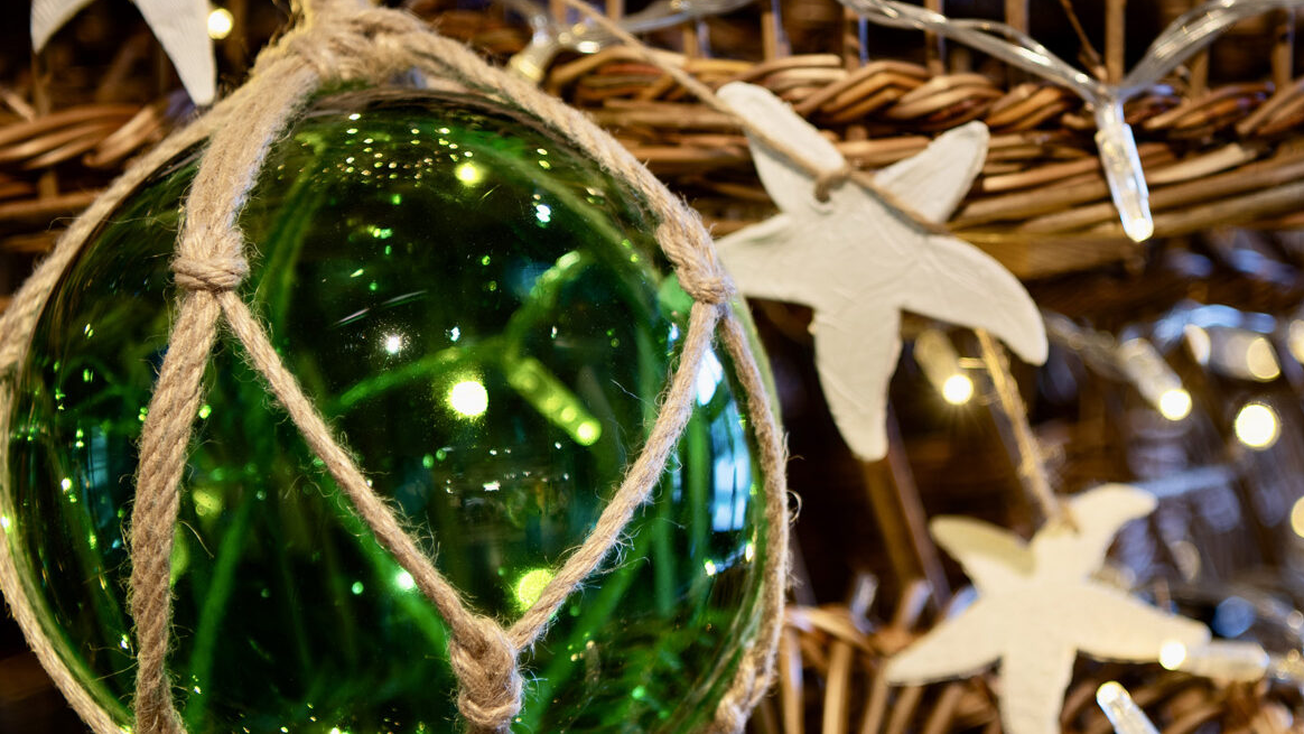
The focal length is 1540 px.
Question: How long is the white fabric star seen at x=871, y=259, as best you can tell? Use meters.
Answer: roughly 0.066 m

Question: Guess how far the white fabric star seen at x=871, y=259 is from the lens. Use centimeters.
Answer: roughly 24.9 cm

